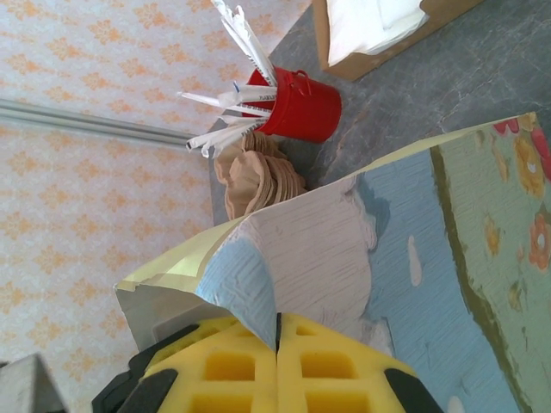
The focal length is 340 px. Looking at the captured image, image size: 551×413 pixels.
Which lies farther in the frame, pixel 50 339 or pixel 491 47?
pixel 50 339

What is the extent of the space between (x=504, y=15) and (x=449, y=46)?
0.053 m

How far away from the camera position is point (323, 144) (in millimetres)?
525

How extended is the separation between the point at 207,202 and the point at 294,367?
911mm

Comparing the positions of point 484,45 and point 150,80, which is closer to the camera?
point 484,45

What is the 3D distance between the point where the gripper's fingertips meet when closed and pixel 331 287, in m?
0.024

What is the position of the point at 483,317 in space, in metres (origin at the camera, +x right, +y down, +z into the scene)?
(0.105, 0.059, 0.172)

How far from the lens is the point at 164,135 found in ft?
3.006

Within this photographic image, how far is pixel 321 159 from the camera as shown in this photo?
52.7 cm

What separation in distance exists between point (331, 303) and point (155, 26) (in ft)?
2.158

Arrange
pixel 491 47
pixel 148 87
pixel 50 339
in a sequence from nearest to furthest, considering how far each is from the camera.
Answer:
pixel 491 47, pixel 50 339, pixel 148 87

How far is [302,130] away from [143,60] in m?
0.409

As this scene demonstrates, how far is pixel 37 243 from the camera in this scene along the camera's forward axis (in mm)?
693

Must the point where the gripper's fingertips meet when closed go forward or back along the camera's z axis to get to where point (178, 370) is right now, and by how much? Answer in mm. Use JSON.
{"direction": "back", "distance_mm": 30}

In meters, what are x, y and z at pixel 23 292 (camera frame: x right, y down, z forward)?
(-0.501, 0.175, 0.654)

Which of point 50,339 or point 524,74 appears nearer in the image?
point 524,74

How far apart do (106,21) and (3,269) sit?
0.510m

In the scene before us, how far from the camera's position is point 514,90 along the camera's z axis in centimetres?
31.1

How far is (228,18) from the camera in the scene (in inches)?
14.85

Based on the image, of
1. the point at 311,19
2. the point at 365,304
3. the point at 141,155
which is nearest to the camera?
the point at 365,304

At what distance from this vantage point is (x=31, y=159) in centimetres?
73.8

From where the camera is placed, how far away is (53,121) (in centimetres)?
77.2

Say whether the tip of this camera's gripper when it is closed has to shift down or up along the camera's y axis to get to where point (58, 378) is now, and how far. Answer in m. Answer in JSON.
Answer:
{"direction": "down", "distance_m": 0.300}

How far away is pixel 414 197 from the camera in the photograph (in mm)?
142

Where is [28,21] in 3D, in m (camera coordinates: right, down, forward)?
(-0.425, -0.309, 0.567)

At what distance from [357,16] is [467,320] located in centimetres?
39.2

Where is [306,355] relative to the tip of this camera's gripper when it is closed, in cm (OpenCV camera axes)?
(0.5, -0.3, -2.3)
